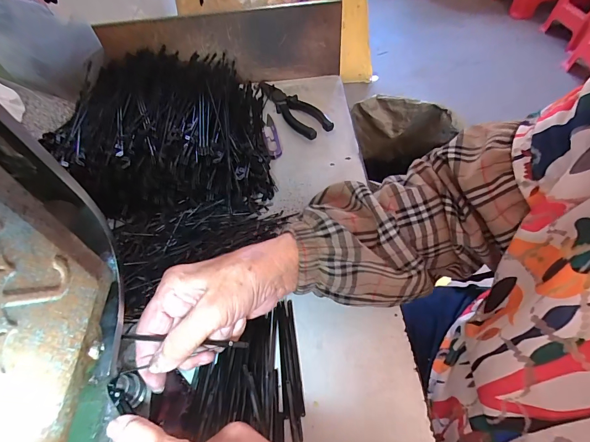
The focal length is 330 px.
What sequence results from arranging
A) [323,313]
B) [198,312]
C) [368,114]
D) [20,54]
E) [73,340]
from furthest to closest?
[368,114] > [20,54] > [323,313] > [198,312] > [73,340]

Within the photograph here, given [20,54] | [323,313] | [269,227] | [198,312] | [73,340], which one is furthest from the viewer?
[20,54]

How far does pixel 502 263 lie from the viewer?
10.75 inches

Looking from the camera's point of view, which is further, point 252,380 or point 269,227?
point 269,227

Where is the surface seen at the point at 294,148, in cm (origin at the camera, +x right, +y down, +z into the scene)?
(0.0, -10.2, 46.6)

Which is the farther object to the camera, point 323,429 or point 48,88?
point 48,88

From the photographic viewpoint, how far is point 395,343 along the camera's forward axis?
0.298 meters

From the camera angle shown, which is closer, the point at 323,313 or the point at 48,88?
the point at 323,313

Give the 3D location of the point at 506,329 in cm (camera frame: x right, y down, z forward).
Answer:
(15.5, 8.0, 24.2)

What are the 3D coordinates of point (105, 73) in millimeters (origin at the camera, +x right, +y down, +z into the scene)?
(-304, -237, 531)

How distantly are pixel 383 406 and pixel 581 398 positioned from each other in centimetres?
13.0

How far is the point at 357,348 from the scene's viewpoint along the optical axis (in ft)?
0.979

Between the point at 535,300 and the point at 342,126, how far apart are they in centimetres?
33.9

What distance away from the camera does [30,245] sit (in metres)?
0.131

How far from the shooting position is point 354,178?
1.393ft

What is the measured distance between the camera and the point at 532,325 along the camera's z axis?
0.712ft

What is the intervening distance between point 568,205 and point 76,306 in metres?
0.290

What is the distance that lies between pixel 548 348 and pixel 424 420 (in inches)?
4.23

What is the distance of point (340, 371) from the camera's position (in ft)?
0.943

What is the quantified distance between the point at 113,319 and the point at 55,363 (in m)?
0.094

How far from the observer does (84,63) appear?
48.1 cm

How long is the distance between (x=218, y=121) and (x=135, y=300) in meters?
0.237

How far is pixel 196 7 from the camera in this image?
1.281 m
